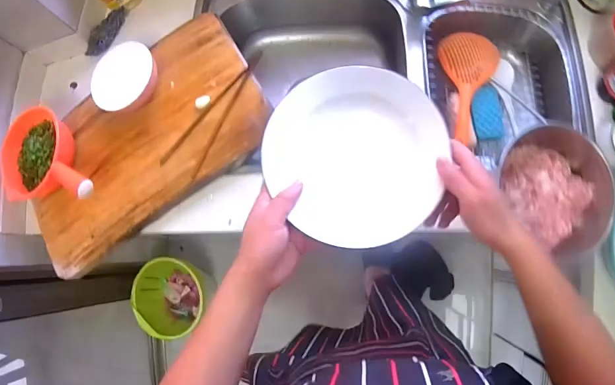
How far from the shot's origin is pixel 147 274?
128.6 centimetres

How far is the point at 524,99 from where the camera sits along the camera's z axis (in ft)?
2.612

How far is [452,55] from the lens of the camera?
2.493 ft

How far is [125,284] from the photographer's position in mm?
1250

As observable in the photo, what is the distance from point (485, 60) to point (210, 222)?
0.624 metres

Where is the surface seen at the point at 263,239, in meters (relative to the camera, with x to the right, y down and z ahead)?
(-0.045, 0.047, 0.413)

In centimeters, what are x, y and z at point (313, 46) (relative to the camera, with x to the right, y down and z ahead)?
(0.8, -33.6, 89.1)

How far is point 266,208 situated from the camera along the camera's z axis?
1.401 feet

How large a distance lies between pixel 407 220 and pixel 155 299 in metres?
1.124

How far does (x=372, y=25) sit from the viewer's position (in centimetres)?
83.2

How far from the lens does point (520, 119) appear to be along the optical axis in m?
0.787

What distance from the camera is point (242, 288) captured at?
401mm

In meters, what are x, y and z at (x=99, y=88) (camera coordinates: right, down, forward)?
(-0.382, -0.198, 0.660)

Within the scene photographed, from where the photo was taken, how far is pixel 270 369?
1.865 feet

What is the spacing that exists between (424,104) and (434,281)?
42.06 inches
